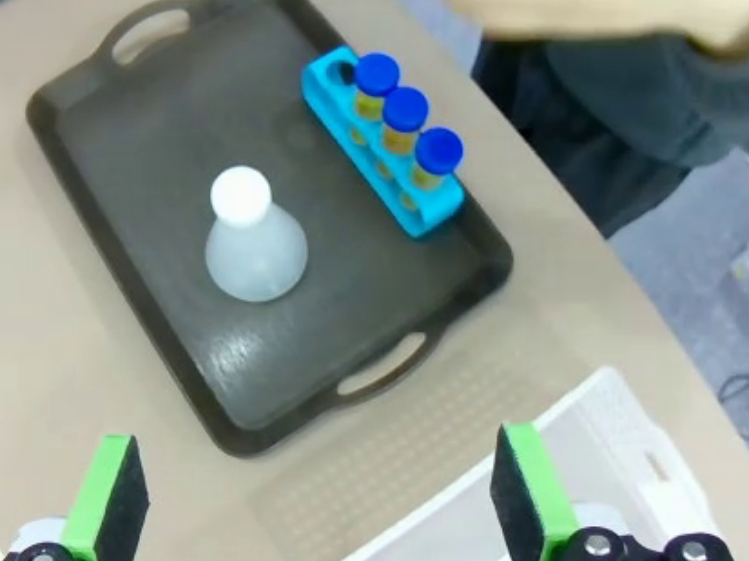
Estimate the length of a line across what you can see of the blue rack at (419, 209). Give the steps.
Actual size ~ 17.4 cm
Opposite edges: (318, 59), (444, 221)
Apparent size = sqrt((444 - 318)**2 + (221 - 59)**2) = 205 px
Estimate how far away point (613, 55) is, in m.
0.55
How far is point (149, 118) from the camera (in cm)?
59.1
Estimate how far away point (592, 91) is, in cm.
61.0
